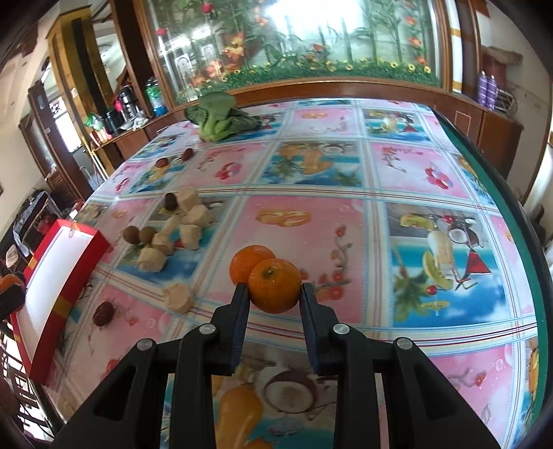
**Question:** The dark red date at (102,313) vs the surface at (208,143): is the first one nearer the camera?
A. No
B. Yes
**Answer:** B. Yes

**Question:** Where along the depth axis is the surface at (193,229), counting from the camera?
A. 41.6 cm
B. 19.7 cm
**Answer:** B. 19.7 cm

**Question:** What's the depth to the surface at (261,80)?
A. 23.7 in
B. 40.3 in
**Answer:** B. 40.3 in

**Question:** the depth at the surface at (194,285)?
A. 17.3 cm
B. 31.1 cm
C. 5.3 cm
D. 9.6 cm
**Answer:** A. 17.3 cm

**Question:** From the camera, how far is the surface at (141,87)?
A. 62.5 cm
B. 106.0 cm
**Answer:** B. 106.0 cm

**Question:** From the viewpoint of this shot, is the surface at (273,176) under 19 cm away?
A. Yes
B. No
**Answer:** B. No

